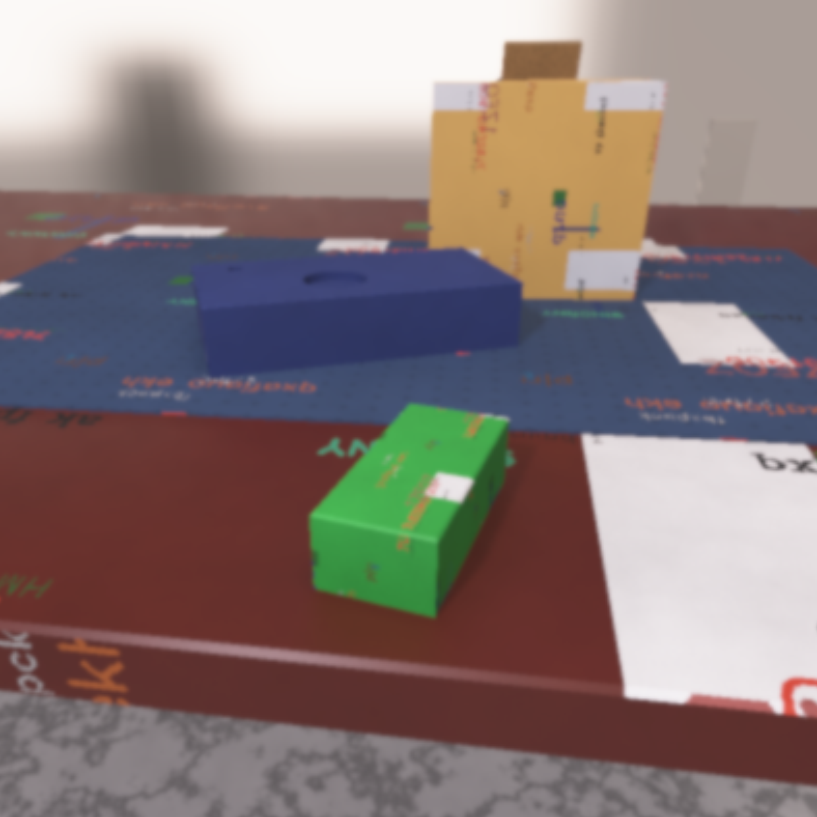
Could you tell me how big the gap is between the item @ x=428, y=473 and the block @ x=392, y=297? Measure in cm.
11.7

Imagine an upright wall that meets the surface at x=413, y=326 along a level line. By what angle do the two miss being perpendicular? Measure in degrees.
90

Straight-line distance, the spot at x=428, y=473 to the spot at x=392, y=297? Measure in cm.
17.7

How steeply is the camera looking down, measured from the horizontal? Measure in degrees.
24

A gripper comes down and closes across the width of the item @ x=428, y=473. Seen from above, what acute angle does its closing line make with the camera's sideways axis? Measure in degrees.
19

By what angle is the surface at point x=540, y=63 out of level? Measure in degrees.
73

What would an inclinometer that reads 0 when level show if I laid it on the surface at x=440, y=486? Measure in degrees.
0

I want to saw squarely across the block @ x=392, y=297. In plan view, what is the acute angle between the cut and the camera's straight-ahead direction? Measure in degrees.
17

